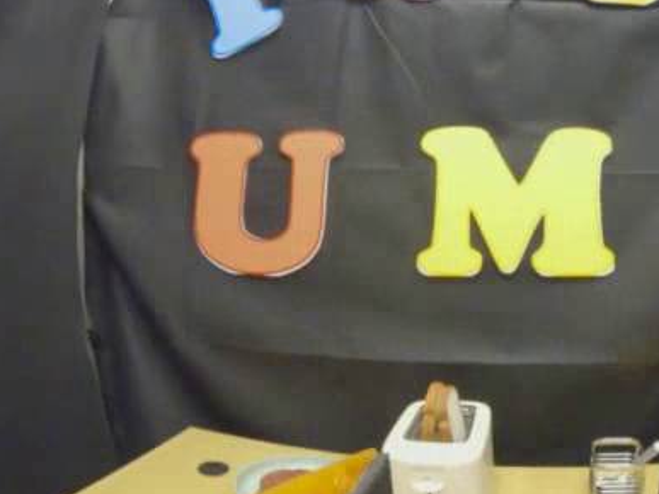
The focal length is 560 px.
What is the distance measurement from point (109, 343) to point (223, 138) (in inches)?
21.65

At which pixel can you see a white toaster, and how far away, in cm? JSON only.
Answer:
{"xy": [438, 474], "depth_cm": 58.0}

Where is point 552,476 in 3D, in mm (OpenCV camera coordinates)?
(321, 420, 758)

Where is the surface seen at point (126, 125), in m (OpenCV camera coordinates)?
(-0.454, -0.282, 1.127)

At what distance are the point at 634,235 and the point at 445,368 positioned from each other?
424 millimetres

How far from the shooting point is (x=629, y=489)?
60.1 centimetres

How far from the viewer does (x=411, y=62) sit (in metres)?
0.981

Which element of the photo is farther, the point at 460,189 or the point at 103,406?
the point at 103,406

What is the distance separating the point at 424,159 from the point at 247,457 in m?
0.675

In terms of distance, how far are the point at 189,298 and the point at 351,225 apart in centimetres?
37.0

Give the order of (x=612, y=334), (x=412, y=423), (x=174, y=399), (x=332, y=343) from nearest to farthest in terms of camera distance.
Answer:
(x=412, y=423)
(x=612, y=334)
(x=332, y=343)
(x=174, y=399)

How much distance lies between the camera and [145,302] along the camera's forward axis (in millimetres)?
1108

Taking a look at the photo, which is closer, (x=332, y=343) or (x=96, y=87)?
(x=332, y=343)

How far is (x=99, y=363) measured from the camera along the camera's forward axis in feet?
3.775

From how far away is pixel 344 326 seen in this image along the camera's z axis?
3.252ft

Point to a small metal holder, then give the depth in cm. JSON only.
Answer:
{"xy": [618, 474], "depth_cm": 62.0}

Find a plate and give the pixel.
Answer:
(275, 474)

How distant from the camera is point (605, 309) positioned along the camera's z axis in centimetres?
85.3

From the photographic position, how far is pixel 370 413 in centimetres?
97.2

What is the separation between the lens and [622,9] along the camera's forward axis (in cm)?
86.3
